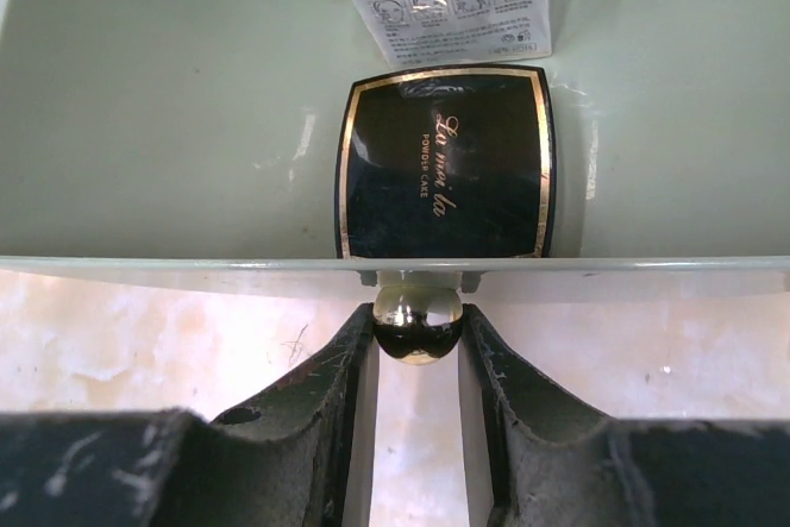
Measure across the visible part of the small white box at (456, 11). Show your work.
True size ~ 5.8 cm
Edge pixels: (359, 11), (547, 11)
Size in the image = 547 - 359 = 188 px
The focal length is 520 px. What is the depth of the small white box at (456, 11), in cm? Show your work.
Depth = focal length * true size / size in the image = 520 * 5.8 / 188 = 16.0 cm
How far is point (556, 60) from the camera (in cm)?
18.3
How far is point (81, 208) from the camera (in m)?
0.139
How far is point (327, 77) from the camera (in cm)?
19.7
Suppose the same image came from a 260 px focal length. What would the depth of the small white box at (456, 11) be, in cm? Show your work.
Depth = focal length * true size / size in the image = 260 * 5.8 / 188 = 8.0 cm
